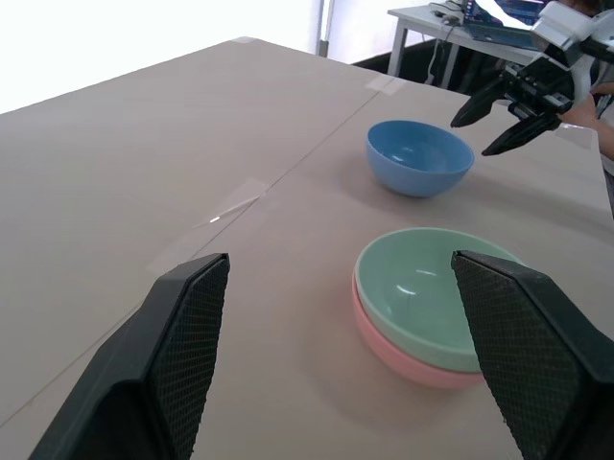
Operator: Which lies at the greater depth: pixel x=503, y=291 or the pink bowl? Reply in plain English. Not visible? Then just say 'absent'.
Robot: Probably the pink bowl.
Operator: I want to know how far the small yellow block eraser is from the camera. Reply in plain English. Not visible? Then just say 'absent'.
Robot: absent
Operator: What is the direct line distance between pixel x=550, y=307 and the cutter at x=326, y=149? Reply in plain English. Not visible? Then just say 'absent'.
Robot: absent
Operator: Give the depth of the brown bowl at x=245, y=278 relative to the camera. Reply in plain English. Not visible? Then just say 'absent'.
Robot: absent
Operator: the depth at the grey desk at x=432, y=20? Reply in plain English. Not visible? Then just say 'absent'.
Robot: Its depth is about 49.9 inches.
